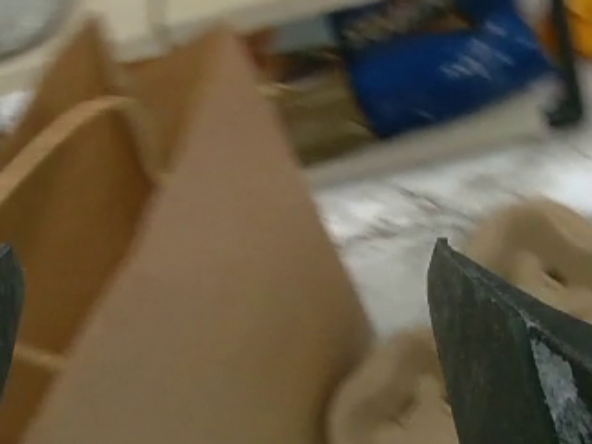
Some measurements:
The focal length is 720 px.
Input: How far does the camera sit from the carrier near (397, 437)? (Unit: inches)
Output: 18.8 in
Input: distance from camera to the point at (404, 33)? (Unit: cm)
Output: 56.9 cm
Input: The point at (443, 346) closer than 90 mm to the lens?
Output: No
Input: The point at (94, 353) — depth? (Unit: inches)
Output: 9.7 in
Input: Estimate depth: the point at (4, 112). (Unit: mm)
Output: 766 mm
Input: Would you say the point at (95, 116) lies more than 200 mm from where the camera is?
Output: Yes
